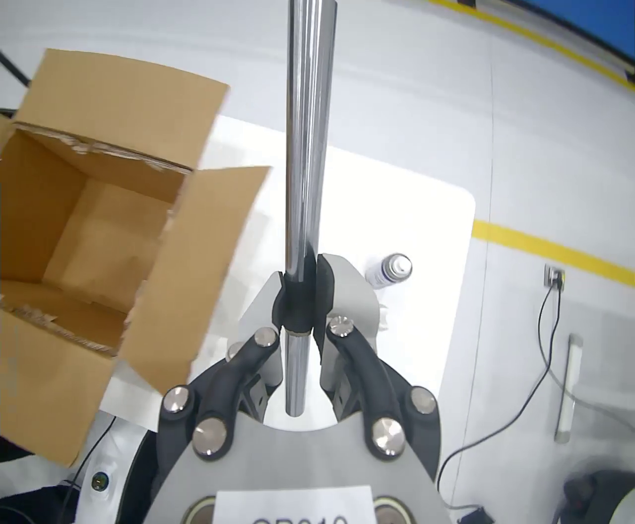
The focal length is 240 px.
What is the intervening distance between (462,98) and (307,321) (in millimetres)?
1798

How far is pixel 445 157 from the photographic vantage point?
48.57 inches

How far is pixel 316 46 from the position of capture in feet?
0.250

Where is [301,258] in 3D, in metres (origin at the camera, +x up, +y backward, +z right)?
(-0.001, -0.107, -0.004)

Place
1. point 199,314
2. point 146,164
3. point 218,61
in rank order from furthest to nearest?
point 218,61, point 146,164, point 199,314

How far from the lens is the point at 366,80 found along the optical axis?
133.3cm

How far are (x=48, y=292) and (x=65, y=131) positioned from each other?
0.875ft

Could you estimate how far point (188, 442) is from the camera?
0.197 ft

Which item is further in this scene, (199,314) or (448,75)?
(448,75)

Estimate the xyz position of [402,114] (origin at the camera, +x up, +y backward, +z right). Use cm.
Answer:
(78.2, -128.6, 51.1)

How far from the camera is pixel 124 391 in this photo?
0.378 metres

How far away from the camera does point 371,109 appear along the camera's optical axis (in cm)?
128.4

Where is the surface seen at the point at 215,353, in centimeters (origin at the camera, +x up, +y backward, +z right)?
(-16.2, -39.8, -15.7)

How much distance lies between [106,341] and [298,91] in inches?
13.56

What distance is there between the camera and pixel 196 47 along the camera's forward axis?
136.7 centimetres

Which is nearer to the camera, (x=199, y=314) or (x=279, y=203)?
(x=199, y=314)

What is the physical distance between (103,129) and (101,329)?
26.3cm

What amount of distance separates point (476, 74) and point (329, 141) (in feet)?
3.645

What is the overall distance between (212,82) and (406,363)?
0.512 metres

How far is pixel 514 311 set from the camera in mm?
1028

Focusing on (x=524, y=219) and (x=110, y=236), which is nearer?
(x=110, y=236)

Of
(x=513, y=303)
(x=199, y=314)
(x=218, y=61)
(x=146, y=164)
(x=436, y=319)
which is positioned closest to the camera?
(x=199, y=314)

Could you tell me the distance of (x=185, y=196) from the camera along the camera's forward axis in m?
0.280
